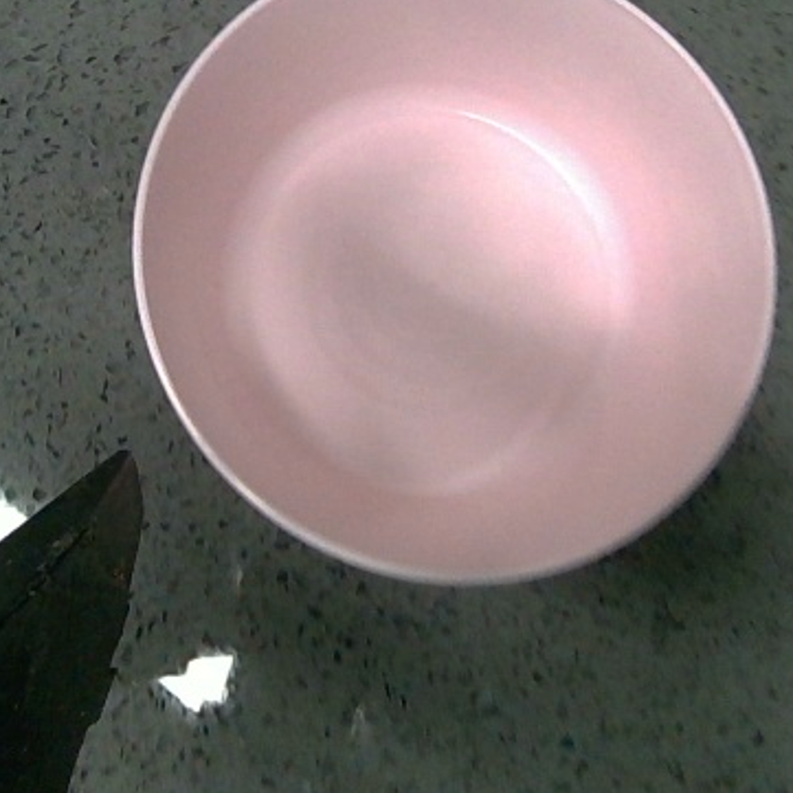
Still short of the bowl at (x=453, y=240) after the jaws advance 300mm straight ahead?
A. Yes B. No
B.

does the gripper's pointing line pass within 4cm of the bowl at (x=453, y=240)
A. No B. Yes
B.

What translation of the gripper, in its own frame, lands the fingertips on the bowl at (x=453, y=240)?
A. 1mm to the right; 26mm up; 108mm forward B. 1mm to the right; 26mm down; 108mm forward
B.

